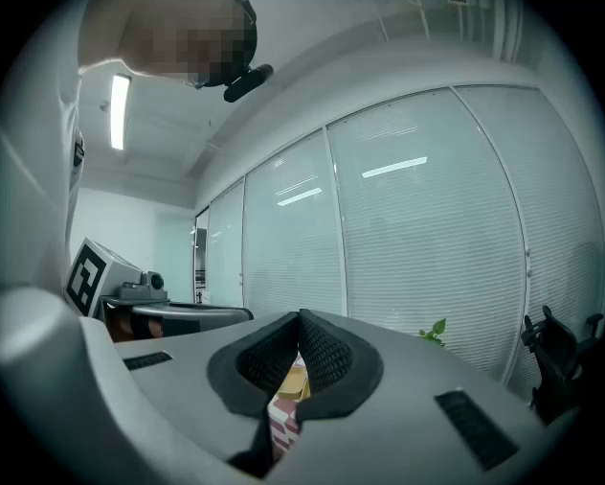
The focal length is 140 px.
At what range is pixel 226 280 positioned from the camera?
159.7 centimetres

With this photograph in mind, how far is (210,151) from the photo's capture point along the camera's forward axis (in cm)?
217.0

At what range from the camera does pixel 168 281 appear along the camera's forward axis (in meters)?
2.049

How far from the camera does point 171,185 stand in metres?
2.203

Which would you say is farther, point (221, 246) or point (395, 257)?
point (221, 246)

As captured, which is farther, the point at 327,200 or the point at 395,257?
the point at 327,200

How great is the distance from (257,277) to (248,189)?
0.970 meters

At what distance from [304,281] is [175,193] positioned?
3149mm

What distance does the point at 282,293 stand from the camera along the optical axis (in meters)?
1.115

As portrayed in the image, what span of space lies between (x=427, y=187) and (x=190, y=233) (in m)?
3.526

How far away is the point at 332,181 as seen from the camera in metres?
0.944

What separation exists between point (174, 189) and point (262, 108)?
2.302 meters

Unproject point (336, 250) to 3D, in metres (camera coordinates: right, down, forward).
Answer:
(0.217, 0.053, 0.911)

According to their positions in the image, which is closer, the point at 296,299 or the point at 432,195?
the point at 432,195

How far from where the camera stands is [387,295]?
0.712m

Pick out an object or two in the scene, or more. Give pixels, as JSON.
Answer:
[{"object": "tan container", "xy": [291, 381]}]

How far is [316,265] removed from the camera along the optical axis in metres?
0.981

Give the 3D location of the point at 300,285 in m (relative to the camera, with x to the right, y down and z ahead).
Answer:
(-0.017, 0.313, 1.038)
